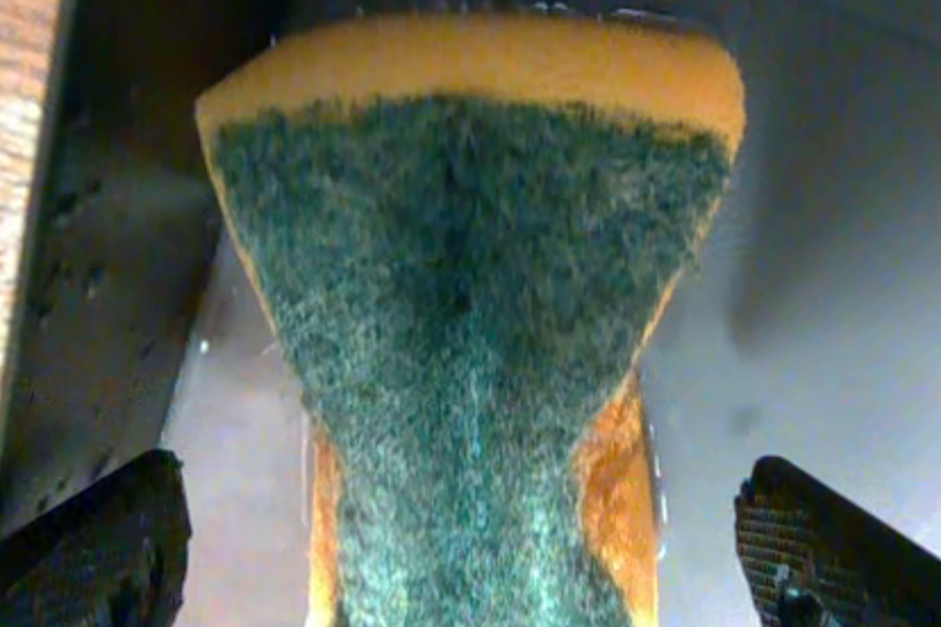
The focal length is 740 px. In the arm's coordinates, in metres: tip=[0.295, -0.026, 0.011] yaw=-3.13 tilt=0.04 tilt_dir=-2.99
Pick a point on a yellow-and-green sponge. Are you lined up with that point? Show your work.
Yellow-and-green sponge: pixel (471, 298)
Where the gripper would land: (457, 494)
Error right in the picture ~ 0.001 m
Error up in the picture ~ 0.035 m
Picture right, in the arm's axes = (cos(yaw), sin(yaw)) = (cos(-3.13), sin(-3.13)) = (-1.000, -0.012)
Picture up, in the arm's axes = (-sin(yaw), cos(yaw)) = (0.012, -1.000)
Move = error right * picture right + error up * picture up = 0.001 * (-1.000, -0.012) + 0.035 * (0.012, -1.000) = (-0.001, -0.035) m
Goal = tip + move = (0.295, -0.026) + (-0.001, -0.035) = (0.294, -0.061) m
Length of the move = sqrt((-0.001)**2 + (-0.035)**2) = 0.035 m
Lined up (within 0.02 m)? 0.035 >= 0.02, so no
